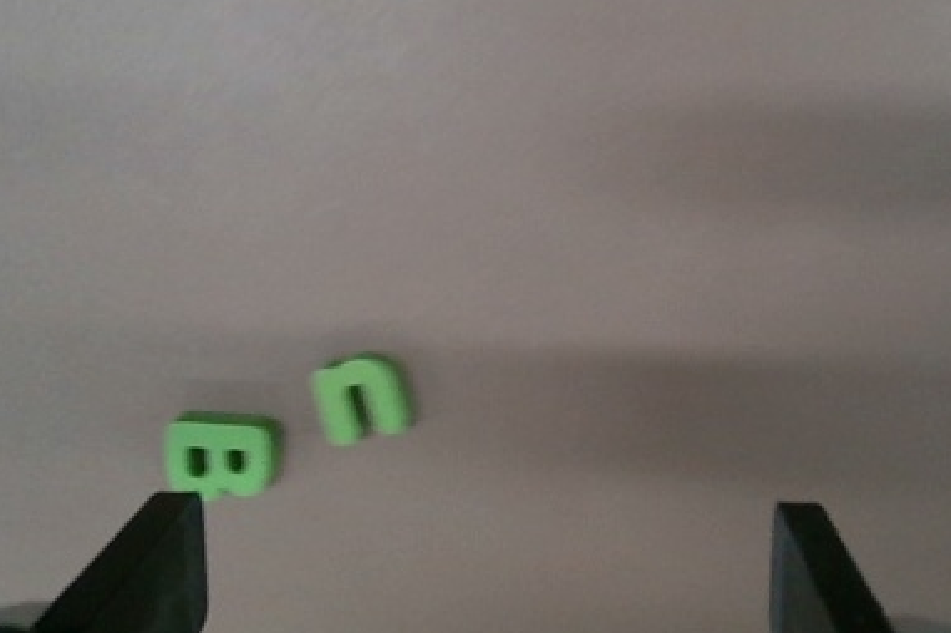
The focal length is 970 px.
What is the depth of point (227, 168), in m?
0.282
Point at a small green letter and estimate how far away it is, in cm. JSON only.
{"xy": [220, 452], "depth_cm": 28.4}
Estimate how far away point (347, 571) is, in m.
0.294
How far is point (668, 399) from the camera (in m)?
0.282
